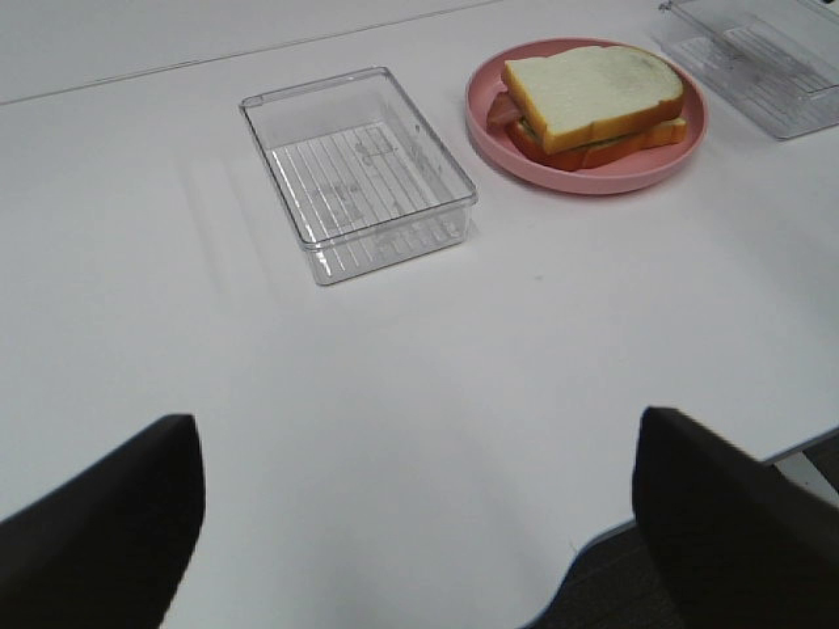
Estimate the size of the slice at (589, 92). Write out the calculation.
Real size ≈ 14.1 cm
Endpoints: (522, 109), (673, 71)
Apparent size = √((673 − 522)² + (109 − 71)²) = 156 px
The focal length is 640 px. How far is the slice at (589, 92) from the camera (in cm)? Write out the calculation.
Distance = focal length × real size ÷ apparent size = 640 × 14.1 ÷ 156 = 57.8 cm
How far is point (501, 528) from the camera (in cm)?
35.8
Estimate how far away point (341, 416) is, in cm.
40.4
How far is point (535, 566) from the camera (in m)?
0.345
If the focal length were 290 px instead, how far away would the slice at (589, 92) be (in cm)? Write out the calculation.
Distance = focal length × real size ÷ apparent size = 290 × 14.1 ÷ 156 = 26.2 cm
